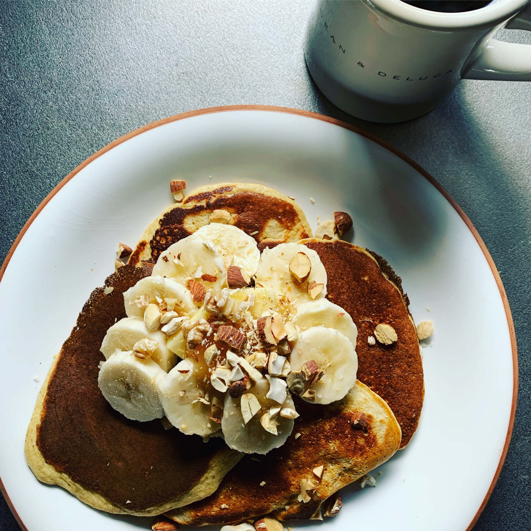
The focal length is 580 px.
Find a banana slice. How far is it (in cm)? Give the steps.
Position in the image: (327, 361)
Endpoints: (311, 326), (342, 397)
Apparent size = √((342 − 311)² + (397 − 326)²) = 77 px
Physical size ≈ 3.6 cm
Depth = focal length × physical size ÷ apparent size = 580 × 3.6 ÷ 77 = 27.1 cm
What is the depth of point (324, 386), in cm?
27.0
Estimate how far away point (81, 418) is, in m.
0.288
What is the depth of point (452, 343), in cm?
30.7
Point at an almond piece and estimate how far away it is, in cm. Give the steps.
Position in the image: (300, 267)
Endpoints: (299, 252), (301, 281)
Apparent size = √((301 − 299)² + (281 − 252)²) = 29 px
Physical size ≈ 1.4 cm
Depth = focal length × physical size ÷ apparent size = 580 × 1.4 ÷ 29 = 28.0 cm
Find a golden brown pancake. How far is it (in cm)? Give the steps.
Position in the image: (112, 437)
Endpoints: (65, 342), (161, 512)
Apparent size = √((161 − 65)² + (512 − 342)²) = 195 px
Physical size ≈ 9.6 cm
Depth = focal length × physical size ÷ apparent size = 580 × 9.6 ÷ 195 = 28.6 cm
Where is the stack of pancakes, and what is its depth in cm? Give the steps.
Position in the image: (213, 467)
Endpoints: (31, 467), (411, 320)
Apparent size = √((411 − 31)² + (467 − 320)²) = 407 px
Physical size ≈ 20.2 cm
Depth = focal length × physical size ÷ apparent size = 580 × 20.2 ÷ 407 = 28.8 cm
